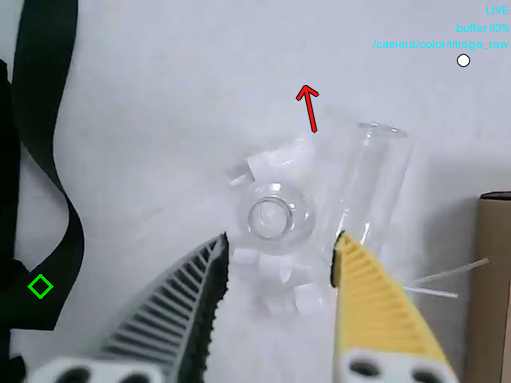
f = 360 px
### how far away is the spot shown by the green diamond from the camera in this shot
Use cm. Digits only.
26.1

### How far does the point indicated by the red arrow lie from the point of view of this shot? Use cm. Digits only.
24.3

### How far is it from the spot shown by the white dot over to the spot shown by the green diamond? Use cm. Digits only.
32.4

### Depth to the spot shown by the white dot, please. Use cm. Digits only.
22.9

